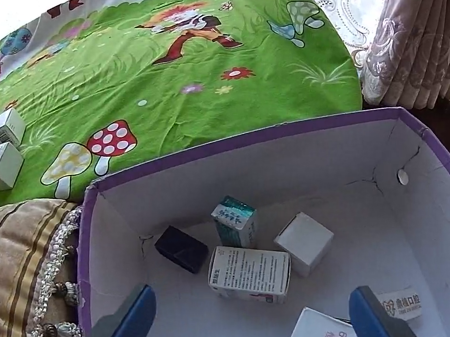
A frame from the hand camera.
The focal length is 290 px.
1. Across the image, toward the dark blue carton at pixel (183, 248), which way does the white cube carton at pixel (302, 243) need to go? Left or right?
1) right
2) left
2
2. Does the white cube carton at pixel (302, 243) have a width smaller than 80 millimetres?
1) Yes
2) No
1
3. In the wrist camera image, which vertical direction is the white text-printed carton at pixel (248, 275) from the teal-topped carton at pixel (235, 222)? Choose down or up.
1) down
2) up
1
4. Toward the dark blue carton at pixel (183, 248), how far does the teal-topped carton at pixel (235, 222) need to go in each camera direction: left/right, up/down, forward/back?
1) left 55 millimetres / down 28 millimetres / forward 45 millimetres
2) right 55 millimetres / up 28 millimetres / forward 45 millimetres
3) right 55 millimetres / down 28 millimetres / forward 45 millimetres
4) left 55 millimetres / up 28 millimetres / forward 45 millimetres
1
